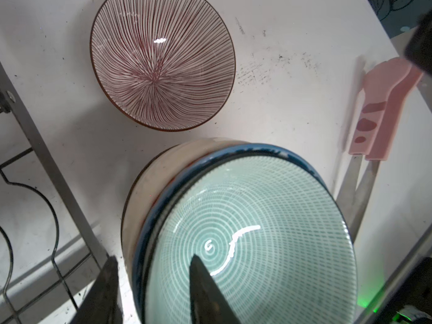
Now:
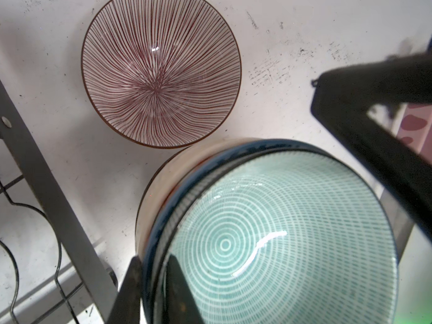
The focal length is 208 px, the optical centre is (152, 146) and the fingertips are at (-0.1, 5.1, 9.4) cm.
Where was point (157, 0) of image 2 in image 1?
out of view
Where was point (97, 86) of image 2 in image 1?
[103, 70]
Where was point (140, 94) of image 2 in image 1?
[139, 83]
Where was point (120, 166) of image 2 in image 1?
[118, 151]
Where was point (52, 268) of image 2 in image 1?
[46, 251]
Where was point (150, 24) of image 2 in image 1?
[152, 17]
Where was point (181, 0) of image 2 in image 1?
out of view
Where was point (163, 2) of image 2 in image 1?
out of view
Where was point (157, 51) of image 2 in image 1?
[157, 43]
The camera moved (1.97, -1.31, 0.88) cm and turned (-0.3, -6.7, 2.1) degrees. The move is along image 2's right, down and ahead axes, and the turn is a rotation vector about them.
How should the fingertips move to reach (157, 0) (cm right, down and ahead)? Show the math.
Same point in image 1: out of view, so can't triangulate
Depth: about 16.1 cm
Right of the camera: about 0.4 cm
Down from the camera: about -10.5 cm
Offset = (right, down, depth) - fingertips = (0.4, -10.5, 16.1) - (-0.1, 5.1, 9.4) = (0.5, -15.6, 6.7) cm
Would the fingertips close on that exact spot? no
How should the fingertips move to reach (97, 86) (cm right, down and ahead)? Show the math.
Same point in image 1: (103, 70)
Lens distortion: small
Corrected for the turn = (103, 70) rotated by (0.3, 6.7, -2.1) degrees = (125, 72)
Disparity in x = 125 - 97 = 28 px
Pixels from centre = 125 - 152 = -27 px
Depth = (focal length * move right - pixels from centre * move ahead) / disparity = (208 * 1.97 - (-27) * 0.88) / 28 = (409.76 - (-23.76)) / 28 = 433.52 / 28 = 15.5 cm
Right of the camera: about -4.1 cm
Down from the camera: about -4.1 cm
Offset = (right, down, depth) - fingertips = (-4.1, -4.1, 15.5) - (-0.1, 5.1, 9.4) = (-4.0, -9.2, 6.1) cm
Would the fingertips close on that exact spot? no
